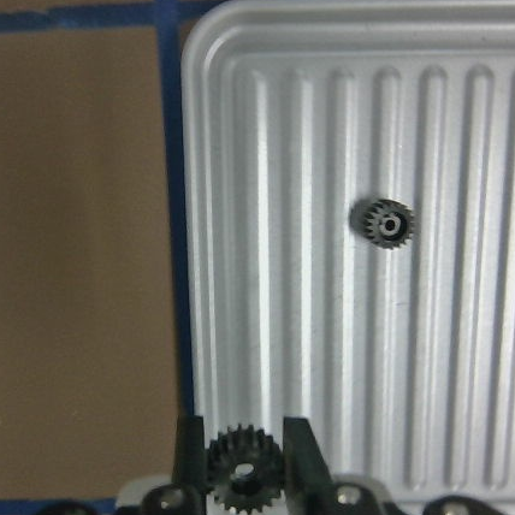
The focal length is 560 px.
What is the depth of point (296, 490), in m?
0.121
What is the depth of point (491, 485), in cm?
28.2
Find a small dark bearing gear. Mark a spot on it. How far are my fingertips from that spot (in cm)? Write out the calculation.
Where the fingertips would meet: pixel (243, 453), depth ≈ 16.0 cm
Small dark bearing gear: pixel (246, 477), depth ≈ 13.6 cm
Forward = object depth - fingertip depth = 13.6 - 16.0 = -2.4 cm
Right of the fingertips ≈ -0.1 cm
Down from the fingertips ≈ -0.3 cm
Total distance = √(forward² + right² + down²) = √((-2.4)² + (-0.1)² + (-0.3)²) = 2.4 cm
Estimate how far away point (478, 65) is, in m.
0.244
